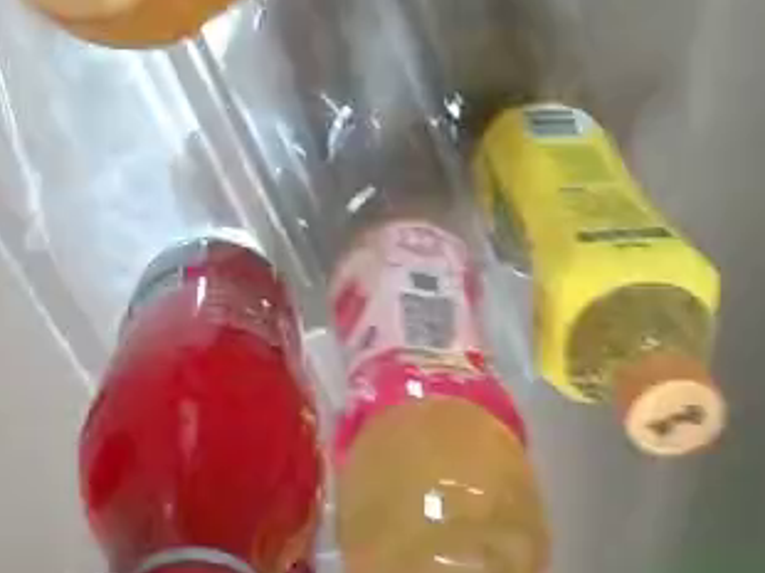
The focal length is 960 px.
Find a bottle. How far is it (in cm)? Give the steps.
Pixel: (201, 430)
Opposite edges: (87, 516), (317, 516)
Size in the image = 317 − 87 = 230 px
Physical size ≈ 4.4 cm
Depth = focal length × physical size / size in the image = 960 × 4.4 / 230 = 18.4 cm
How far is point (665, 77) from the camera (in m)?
0.46
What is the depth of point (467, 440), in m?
0.29
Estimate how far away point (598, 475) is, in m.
0.58
